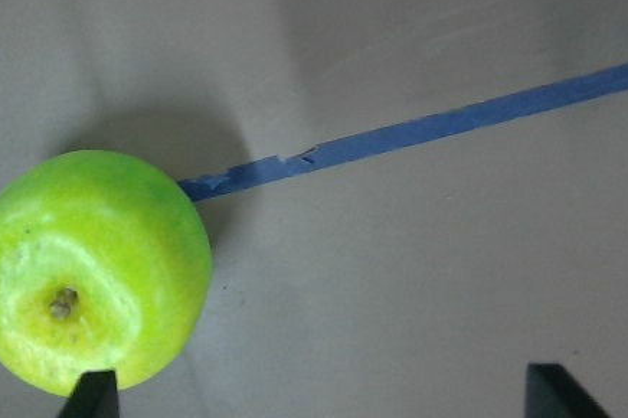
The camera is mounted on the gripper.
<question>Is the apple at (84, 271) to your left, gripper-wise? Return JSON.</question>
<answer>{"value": true}</answer>
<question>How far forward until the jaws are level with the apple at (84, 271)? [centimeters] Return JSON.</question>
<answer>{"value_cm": 5.1}</answer>
